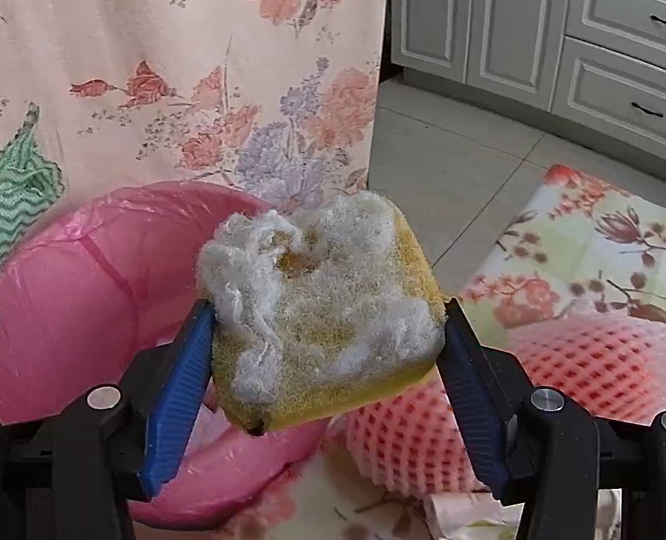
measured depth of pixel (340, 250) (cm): 12.0
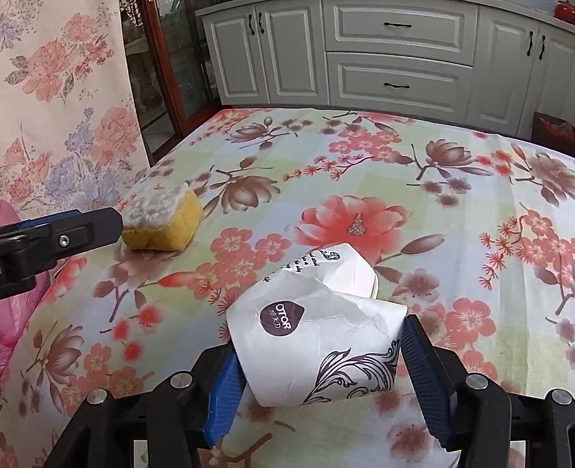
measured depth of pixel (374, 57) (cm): 126.1
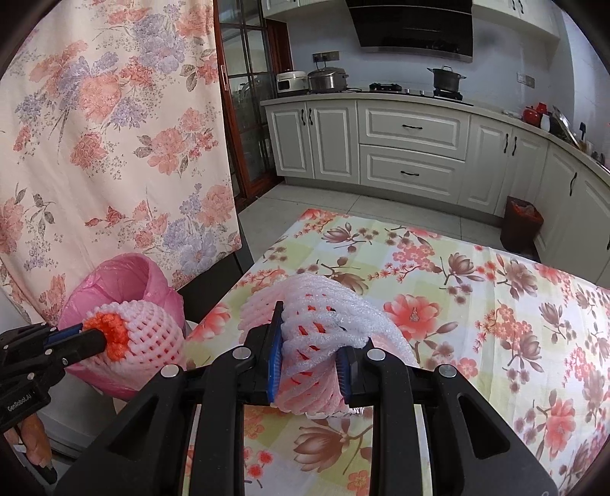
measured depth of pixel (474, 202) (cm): 126.4
